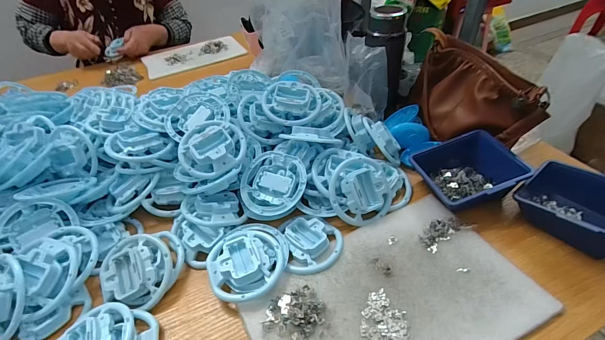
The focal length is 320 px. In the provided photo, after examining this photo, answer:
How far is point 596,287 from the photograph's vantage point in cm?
39.0

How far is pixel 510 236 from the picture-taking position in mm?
461

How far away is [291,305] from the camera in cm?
38.9

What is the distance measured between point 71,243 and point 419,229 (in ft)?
1.596

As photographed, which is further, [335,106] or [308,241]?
[335,106]

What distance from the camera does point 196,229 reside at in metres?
0.471

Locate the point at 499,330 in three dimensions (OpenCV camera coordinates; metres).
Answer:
(0.220, 0.180, 0.359)

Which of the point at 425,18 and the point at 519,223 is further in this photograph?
the point at 425,18

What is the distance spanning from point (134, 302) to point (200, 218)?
0.134 metres

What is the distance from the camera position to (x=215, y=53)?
1004 millimetres

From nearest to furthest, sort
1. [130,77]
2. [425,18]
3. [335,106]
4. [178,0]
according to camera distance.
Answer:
1. [335,106]
2. [130,77]
3. [178,0]
4. [425,18]

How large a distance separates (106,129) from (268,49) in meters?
0.357

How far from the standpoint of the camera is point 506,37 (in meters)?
2.176

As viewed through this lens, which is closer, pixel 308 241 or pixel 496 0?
pixel 308 241

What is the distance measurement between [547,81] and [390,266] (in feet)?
4.441

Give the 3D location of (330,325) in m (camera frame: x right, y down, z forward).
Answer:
(0.033, 0.184, 0.378)

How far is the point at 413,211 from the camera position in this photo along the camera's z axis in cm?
49.2

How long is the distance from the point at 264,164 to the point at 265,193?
4.8 cm

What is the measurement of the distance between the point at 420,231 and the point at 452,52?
1.047 ft

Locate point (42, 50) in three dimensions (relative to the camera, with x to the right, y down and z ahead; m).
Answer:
(-0.862, -0.397, 1.063)

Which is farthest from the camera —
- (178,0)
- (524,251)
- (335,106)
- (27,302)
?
(178,0)

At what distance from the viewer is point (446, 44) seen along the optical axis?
0.563 meters

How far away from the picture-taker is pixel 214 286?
40.4 cm
